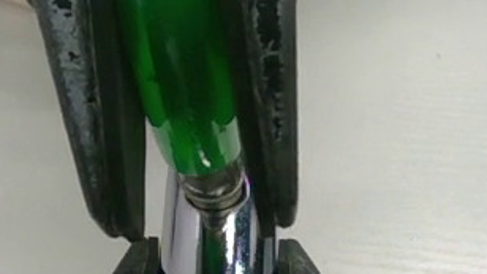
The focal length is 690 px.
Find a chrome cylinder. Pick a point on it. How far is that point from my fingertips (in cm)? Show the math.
Where the fingertips would meet: pixel (221, 253), depth ≈ 14.9 cm
Chrome cylinder: pixel (217, 247), depth ≈ 11.4 cm
Forward = object depth - fingertip depth = 11.4 - 14.9 = -3.5 cm
Right of the fingertips ≈ 0.0 cm
Down from the fingertips ≈ -0.5 cm
Total distance = sqrt(forward^2 + right^2 + down^2) = sqrt((-3.5)^2 + 0.0^2 + (-0.5)^2) = 3.5 cm
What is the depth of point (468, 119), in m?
0.342
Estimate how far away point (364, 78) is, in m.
0.357
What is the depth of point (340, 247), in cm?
32.2
